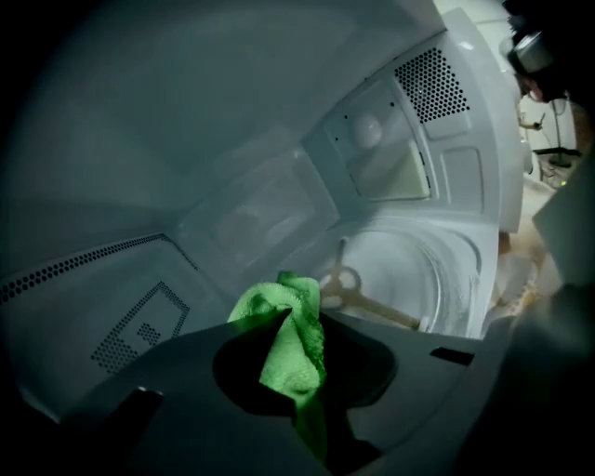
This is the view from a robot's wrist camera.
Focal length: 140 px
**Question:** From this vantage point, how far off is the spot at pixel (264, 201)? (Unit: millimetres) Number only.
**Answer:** 248

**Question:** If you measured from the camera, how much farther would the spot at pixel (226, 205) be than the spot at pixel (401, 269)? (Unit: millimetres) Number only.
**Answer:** 89

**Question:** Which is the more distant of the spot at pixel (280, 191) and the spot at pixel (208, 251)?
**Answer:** spot at pixel (280, 191)

